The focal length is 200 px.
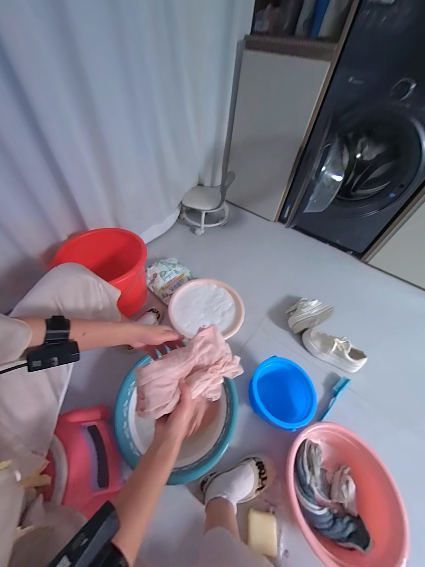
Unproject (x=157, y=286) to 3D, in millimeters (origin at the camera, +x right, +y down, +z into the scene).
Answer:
(-287, 17, 1051)

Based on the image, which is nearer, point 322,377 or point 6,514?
point 6,514

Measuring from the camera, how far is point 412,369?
1.35 m

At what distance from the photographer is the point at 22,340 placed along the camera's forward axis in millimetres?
330

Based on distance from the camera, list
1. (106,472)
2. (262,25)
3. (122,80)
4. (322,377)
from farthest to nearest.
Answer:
(262,25) → (322,377) → (106,472) → (122,80)

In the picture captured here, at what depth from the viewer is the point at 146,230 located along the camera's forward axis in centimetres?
119.9

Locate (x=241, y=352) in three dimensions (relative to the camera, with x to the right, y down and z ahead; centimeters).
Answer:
(13.1, 30.8, 91.0)

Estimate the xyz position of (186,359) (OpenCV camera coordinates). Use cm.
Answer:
(-5.5, 15.9, 42.5)

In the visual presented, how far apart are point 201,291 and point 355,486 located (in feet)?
2.73

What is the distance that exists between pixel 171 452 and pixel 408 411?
5.040ft

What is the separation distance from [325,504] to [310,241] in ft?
4.38

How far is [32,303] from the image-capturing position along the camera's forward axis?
0.46 metres

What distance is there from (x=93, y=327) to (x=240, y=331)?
0.70 m

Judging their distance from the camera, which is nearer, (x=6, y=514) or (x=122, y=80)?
(x=6, y=514)

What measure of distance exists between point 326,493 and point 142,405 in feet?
2.26

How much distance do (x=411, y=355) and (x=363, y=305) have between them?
1.454 ft

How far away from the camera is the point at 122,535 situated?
261mm

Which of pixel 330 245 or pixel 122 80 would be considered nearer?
pixel 122 80

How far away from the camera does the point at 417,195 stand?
1037 mm

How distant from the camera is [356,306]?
1.47 meters

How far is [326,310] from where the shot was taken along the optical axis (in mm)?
957

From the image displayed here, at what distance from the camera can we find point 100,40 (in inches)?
13.37

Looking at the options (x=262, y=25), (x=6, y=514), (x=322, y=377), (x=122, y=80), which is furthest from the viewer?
(x=262, y=25)
